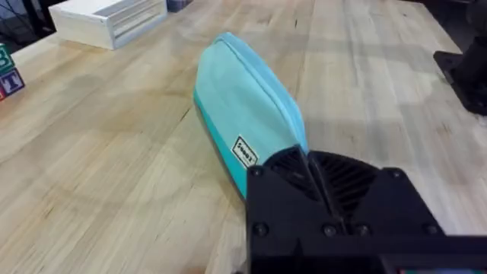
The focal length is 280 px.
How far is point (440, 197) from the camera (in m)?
0.294
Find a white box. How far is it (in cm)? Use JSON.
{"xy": [100, 23], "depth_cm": 47.9}
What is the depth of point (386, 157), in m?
0.339
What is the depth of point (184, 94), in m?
0.416
